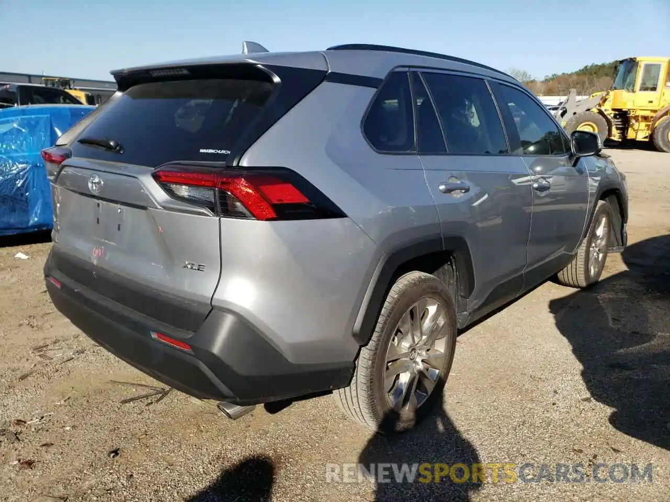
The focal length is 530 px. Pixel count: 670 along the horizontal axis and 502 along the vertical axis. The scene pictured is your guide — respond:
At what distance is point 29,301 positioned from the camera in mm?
4504

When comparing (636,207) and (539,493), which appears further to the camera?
(636,207)

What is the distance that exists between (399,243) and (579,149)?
2.56 meters

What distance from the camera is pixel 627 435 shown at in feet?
8.89

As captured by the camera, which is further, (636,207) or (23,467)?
(636,207)

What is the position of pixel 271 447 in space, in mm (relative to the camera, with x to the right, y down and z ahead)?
(-310, 967, 2592)

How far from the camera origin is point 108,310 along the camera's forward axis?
7.49 ft

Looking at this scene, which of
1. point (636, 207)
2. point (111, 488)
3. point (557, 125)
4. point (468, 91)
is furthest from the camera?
point (636, 207)

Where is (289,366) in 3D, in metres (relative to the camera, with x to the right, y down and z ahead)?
(-0.18, 0.46, 2.07)

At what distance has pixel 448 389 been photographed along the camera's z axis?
124 inches

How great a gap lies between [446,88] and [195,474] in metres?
2.40

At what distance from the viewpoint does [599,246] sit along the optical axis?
4.96 m

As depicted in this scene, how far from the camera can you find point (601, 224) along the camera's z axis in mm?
4863

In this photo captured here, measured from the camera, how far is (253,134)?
1.97m

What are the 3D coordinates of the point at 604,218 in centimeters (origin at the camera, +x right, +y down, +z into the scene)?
(250, -30, 488)

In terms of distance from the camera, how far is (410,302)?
2.52 metres

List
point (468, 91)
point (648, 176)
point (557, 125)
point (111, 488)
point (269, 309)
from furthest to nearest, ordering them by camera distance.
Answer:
point (648, 176) → point (557, 125) → point (468, 91) → point (111, 488) → point (269, 309)

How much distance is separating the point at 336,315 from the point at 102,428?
4.93 feet

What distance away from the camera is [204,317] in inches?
77.2

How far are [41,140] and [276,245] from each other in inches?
206

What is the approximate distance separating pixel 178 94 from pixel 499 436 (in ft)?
7.55

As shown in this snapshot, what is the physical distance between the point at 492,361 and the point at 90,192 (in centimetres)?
265

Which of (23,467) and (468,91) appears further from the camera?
(468,91)
